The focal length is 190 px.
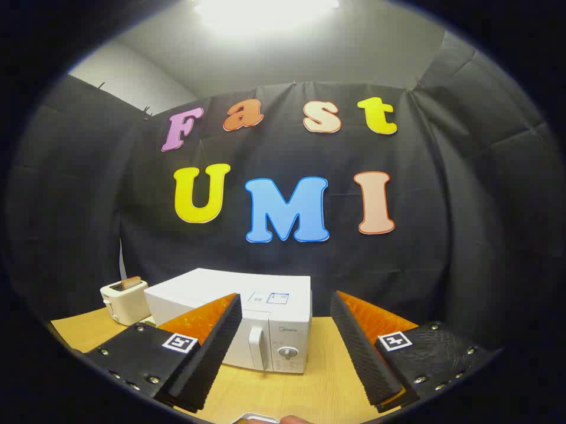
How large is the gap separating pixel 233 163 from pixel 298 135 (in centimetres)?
31.7

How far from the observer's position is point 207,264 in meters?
0.769

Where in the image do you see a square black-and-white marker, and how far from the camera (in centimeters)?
(181, 342), 6.3 centimeters

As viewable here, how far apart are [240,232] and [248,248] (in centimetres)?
8.3

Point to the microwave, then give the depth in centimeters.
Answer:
(224, 289), 42.2 centimeters

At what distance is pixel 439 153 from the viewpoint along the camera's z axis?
23.27 inches

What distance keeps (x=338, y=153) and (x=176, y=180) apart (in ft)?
2.517

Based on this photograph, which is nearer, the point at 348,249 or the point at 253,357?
the point at 253,357

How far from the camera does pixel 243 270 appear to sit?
0.744 m

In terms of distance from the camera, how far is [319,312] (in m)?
0.663

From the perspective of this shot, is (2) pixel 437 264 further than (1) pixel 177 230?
No

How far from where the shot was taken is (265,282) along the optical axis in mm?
488

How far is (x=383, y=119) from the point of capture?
0.735 metres

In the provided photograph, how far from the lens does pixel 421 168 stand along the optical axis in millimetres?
638

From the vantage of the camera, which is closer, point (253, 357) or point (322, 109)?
point (253, 357)

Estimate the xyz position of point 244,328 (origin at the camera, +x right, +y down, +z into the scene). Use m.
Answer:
(-0.075, 0.249, 0.293)

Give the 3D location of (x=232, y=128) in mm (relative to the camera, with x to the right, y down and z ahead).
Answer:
(-254, -477, 850)

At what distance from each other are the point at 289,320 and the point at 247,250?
50.3cm

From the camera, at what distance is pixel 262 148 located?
803mm
